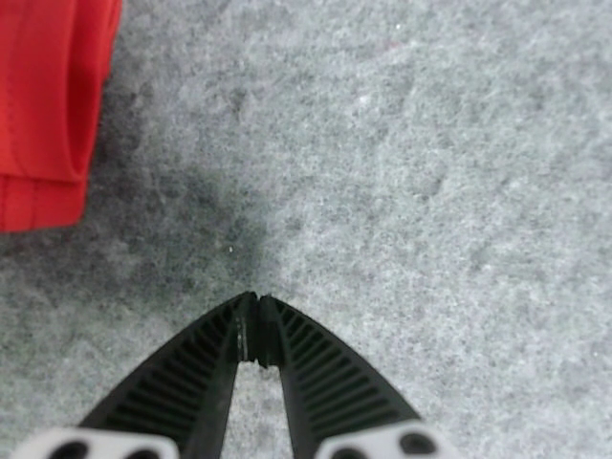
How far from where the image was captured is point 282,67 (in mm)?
132

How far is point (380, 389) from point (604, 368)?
0.312 ft

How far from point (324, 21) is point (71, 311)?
0.122 metres

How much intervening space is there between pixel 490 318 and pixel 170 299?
10.2 centimetres

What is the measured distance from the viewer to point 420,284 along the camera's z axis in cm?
13.7

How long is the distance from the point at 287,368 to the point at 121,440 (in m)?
0.038

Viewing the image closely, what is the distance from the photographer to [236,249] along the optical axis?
0.138m

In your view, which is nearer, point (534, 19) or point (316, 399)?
point (316, 399)

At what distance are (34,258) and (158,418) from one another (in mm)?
89

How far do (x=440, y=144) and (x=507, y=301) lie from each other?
0.053 m

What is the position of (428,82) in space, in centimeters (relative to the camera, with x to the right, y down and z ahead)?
(3.9, -4.3, 13.0)

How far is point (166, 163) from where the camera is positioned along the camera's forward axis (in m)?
0.137

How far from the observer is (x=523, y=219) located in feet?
0.437

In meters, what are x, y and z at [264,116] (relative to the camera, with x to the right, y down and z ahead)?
(-0.011, -0.034, 0.134)

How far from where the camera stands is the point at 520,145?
0.430ft

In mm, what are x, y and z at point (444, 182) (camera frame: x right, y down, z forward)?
(44, -13, 133)

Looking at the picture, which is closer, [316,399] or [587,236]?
[316,399]

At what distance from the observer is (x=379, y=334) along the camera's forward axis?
139 millimetres

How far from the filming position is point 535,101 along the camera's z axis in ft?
0.425

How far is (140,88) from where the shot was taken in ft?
0.442

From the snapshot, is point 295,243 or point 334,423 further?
point 295,243
